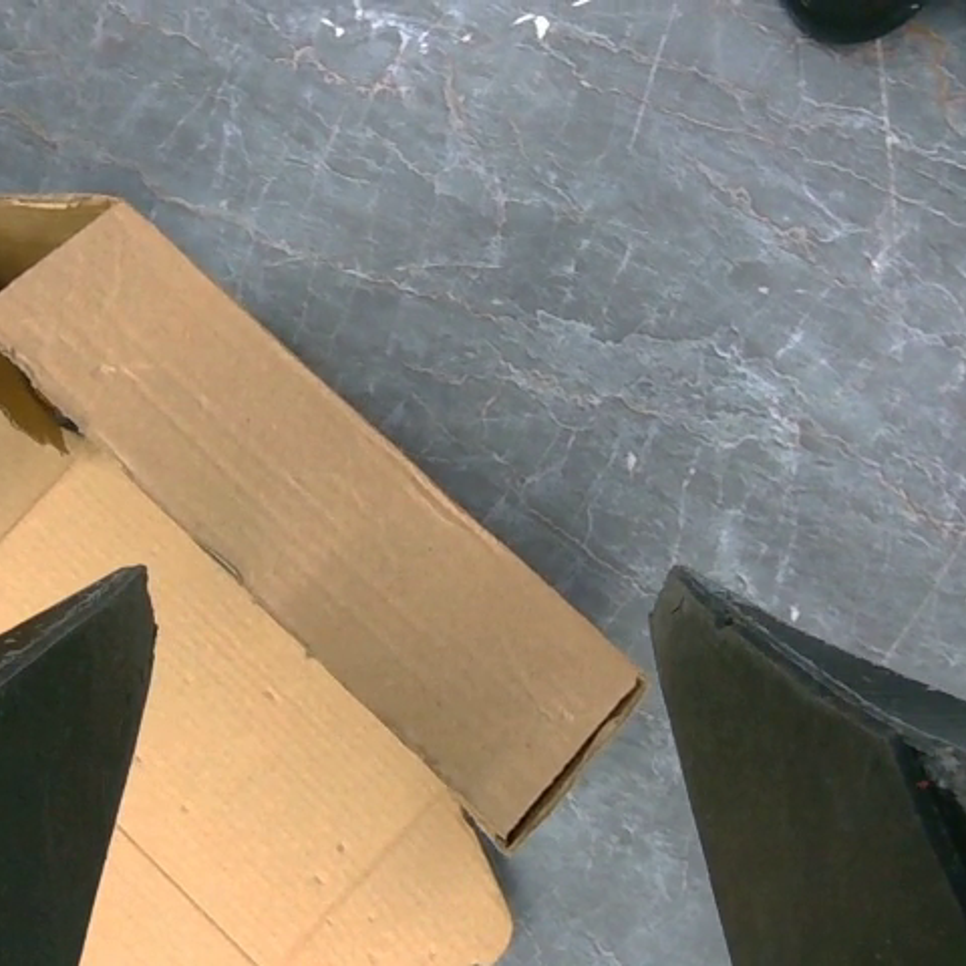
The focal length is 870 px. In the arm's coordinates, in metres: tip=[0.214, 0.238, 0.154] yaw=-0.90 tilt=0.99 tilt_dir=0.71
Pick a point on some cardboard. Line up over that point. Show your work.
Cardboard: at (387, 693)
Spot straight below the gripper: (420, 581)
Offset right in the picture ≈ -0.008 m
Offset up in the picture ≈ -0.024 m
Picture right, in the arm's axes = (cos(yaw), sin(yaw)) = (cos(-0.90), sin(-0.90)) = (0.622, -0.783)
Picture up, in the arm's axes = (-sin(yaw), cos(yaw)) = (0.783, 0.622)
Move = offset right · picture right + offset up · picture up = -0.008 · (0.622, -0.783) + (-0.024) · (0.783, 0.622) = (-0.024, -0.009) m
Goal = tip + move = (0.214, 0.238) + (-0.024, -0.009) = (0.190, 0.229) m
Length of the move = √((-0.024)² + (-0.009)²) = 0.026 m
Lined up already (within 0.02 m)? 0.026 ≥ 0.02, so no
